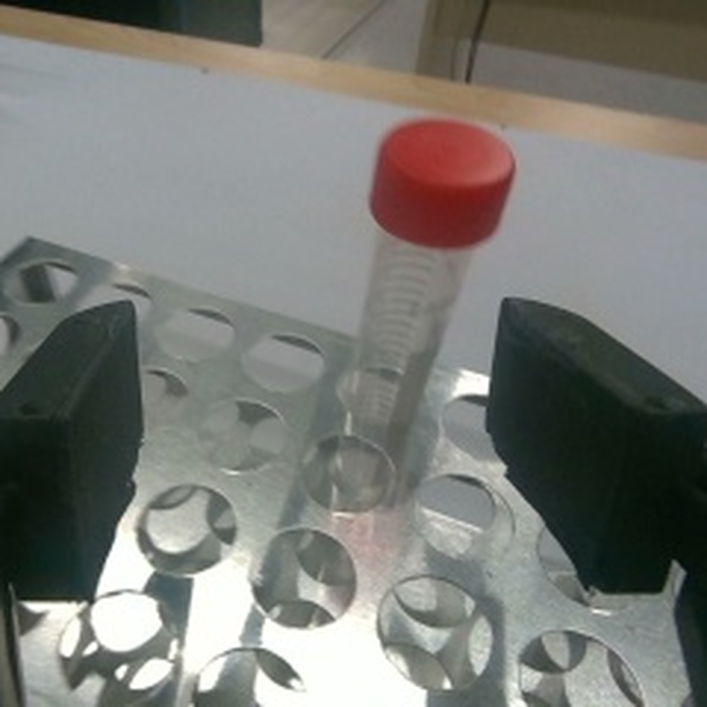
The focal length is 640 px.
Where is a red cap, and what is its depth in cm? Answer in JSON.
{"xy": [446, 163], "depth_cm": 9.3}
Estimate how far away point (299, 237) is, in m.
0.309
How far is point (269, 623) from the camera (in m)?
0.107
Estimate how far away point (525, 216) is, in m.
0.324
